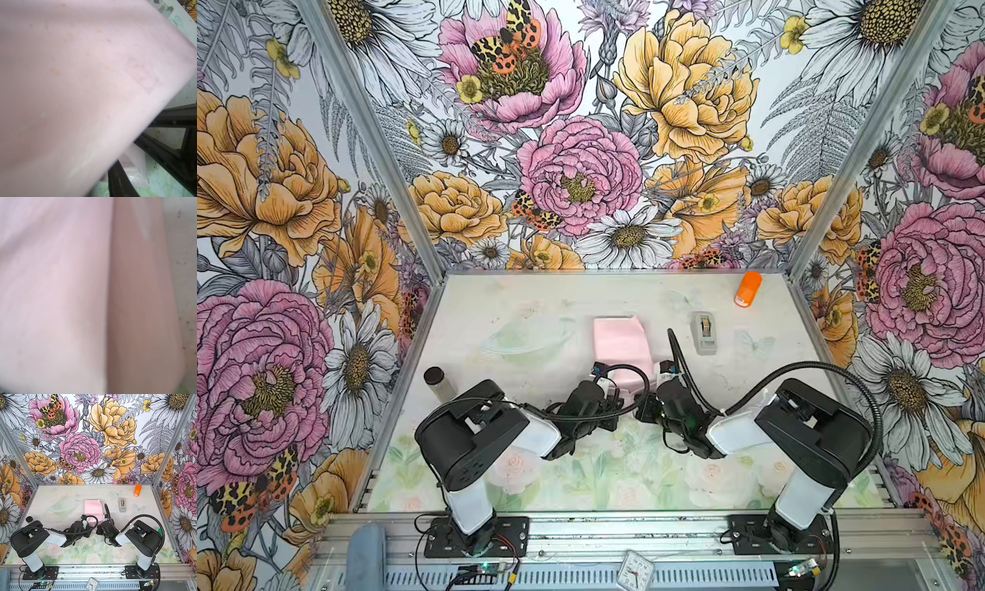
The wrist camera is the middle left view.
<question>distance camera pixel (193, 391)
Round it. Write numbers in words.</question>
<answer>Seven centimetres.</answer>
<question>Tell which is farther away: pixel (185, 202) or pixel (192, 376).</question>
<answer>Pixel (185, 202).</answer>
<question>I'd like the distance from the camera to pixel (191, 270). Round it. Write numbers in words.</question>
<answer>Nine centimetres.</answer>
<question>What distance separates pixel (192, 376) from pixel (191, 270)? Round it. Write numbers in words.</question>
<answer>Six centimetres.</answer>
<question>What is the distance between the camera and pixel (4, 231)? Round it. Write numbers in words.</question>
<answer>Nine centimetres.</answer>
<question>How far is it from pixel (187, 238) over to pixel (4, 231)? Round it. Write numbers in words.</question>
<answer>Thirteen centimetres.</answer>
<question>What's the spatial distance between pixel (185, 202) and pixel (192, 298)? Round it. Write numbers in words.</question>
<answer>Seven centimetres.</answer>
